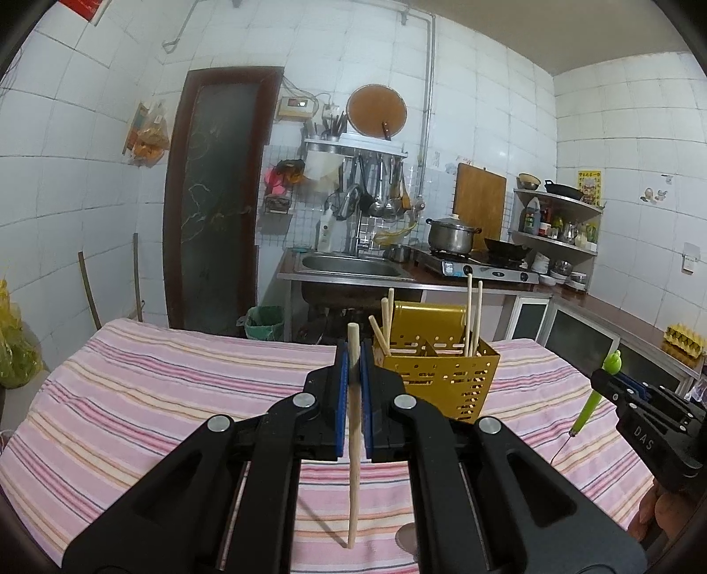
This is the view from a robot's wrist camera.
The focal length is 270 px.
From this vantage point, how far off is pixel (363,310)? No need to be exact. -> 1.2 metres
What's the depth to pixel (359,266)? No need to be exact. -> 1.3 metres
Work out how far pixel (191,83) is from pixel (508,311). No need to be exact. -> 2.4 metres
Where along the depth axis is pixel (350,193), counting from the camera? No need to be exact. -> 1.4 metres
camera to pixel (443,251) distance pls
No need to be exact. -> 1.4 metres
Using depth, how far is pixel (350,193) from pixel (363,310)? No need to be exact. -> 0.6 metres
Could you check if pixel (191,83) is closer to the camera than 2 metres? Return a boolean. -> true
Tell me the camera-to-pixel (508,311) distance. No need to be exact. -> 1.3 metres
